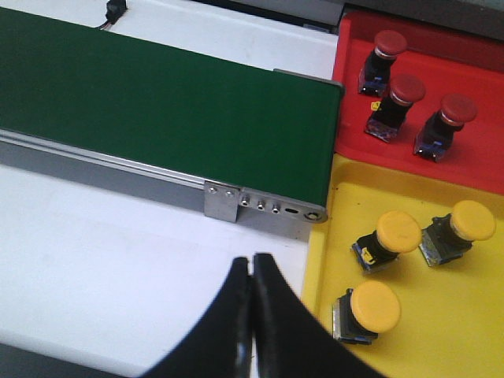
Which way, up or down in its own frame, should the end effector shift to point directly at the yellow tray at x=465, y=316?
down
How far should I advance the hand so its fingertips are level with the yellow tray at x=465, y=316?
0.204 m
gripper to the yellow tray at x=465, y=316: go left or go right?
right
